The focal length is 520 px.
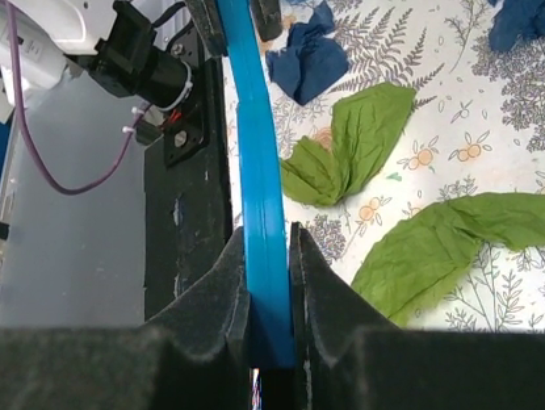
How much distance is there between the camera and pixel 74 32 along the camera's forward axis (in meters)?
0.490

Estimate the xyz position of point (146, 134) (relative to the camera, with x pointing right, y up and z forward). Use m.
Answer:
(-0.161, 0.091, 0.659)

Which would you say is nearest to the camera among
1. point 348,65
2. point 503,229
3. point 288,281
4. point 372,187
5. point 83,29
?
point 288,281

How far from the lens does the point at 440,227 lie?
13.07 inches

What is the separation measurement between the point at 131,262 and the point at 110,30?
253 millimetres

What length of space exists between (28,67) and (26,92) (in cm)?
9.6

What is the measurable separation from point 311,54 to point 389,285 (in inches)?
9.68

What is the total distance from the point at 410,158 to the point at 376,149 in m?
0.027

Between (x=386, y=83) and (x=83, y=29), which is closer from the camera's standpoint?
(x=386, y=83)

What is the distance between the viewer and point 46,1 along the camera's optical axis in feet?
1.491

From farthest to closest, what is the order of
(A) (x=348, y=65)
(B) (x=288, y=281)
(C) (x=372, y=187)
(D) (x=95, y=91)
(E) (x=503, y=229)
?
(D) (x=95, y=91) → (A) (x=348, y=65) → (C) (x=372, y=187) → (E) (x=503, y=229) → (B) (x=288, y=281)

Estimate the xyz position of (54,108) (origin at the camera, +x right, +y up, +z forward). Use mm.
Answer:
(-395, 176, 929)

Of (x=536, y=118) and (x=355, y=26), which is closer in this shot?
(x=536, y=118)

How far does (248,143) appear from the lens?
0.353ft

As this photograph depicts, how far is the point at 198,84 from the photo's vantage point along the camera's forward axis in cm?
60.8

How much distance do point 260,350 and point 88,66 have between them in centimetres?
50.8

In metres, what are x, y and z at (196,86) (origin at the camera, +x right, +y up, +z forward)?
(-0.091, 0.143, 0.612)

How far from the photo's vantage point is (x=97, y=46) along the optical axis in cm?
50.9

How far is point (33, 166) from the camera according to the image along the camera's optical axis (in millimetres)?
903

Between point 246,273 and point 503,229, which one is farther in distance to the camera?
point 503,229

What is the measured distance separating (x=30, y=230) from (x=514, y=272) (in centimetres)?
72.6

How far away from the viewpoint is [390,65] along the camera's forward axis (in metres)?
0.425

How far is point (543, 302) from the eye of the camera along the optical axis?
0.294 metres
